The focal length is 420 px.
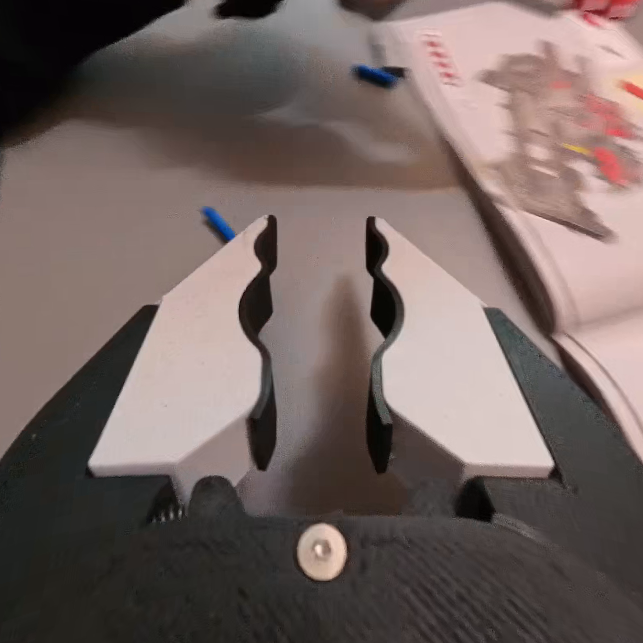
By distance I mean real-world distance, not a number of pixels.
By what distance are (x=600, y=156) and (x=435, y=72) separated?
0.311 ft

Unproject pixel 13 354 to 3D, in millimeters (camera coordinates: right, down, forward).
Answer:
(-126, 11, 177)

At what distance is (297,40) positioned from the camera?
0.743 feet

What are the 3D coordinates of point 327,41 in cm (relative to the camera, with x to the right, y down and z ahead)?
(0.4, -16.6, 22.5)

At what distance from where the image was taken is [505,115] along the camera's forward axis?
201 millimetres

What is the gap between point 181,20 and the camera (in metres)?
0.23

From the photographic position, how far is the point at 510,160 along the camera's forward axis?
0.615 feet

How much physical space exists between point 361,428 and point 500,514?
0.342ft

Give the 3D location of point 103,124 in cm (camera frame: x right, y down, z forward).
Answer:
(-11.7, -10.7, 21.2)

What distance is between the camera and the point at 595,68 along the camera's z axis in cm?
20.9

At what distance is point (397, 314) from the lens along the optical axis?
0.09 metres

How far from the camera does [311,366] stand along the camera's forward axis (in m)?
0.17

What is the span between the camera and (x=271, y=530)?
56 mm

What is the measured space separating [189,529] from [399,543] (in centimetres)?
2.5

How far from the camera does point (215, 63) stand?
0.732ft
